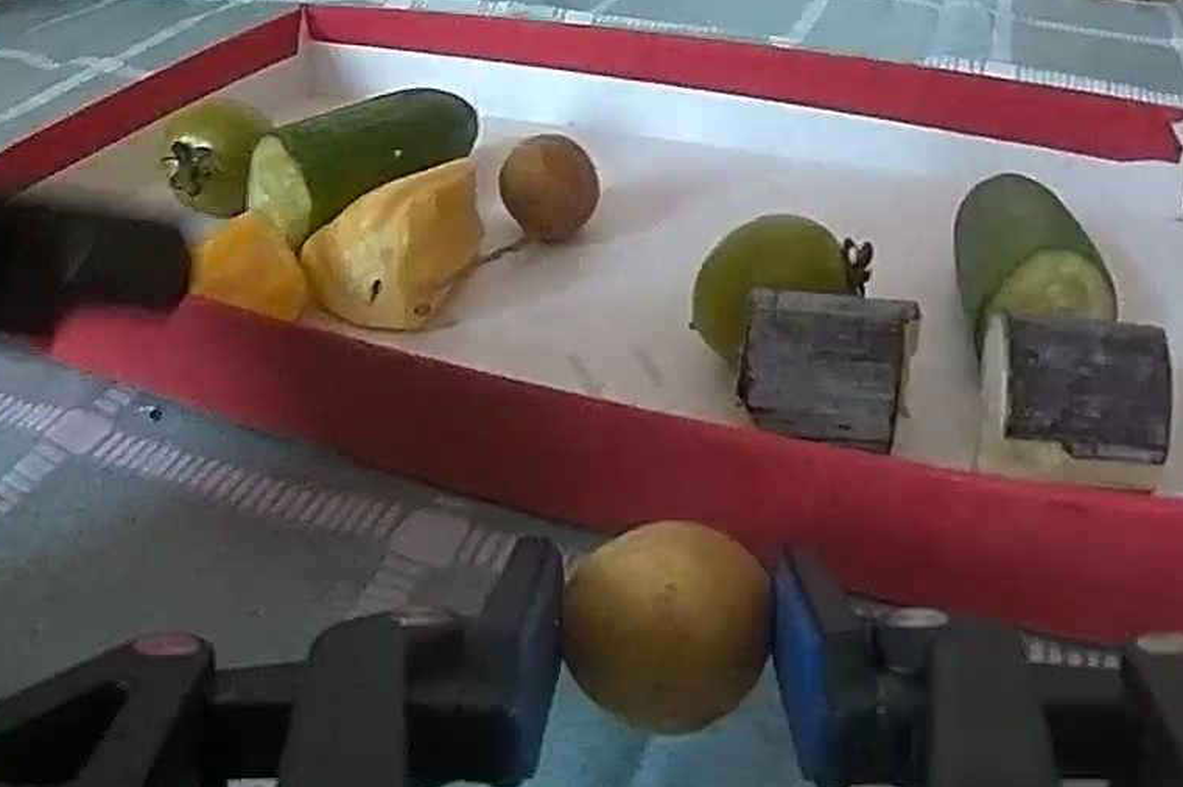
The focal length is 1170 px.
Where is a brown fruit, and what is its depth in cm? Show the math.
Pixel: (550, 179)
Edge pixels: (512, 149), (585, 222)
Span in the image = √((585 - 512)² + (222 - 149)²) = 103 px
Actual span ≈ 2.7 cm
Depth = focal length × actual span / span in the image = 1170 × 2.7 / 103 = 30.7 cm
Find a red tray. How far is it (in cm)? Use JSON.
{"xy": [1060, 559], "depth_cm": 17.5}
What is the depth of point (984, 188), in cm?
28.6
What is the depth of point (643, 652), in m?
0.123
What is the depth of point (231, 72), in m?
0.372
